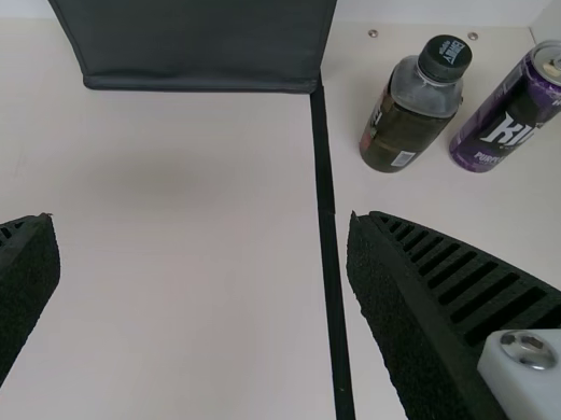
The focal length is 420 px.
**Question:** Suppose the image is mirrored so that its left and right trade places. Is the bottle at <420, 100> then on the left or right side?
**Answer:** Left.

**Question:** When handing tools across in bottom-to-top image order, which of the black strip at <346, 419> or the bottle at <420, 100> passes over first?
**Answer:** The black strip.

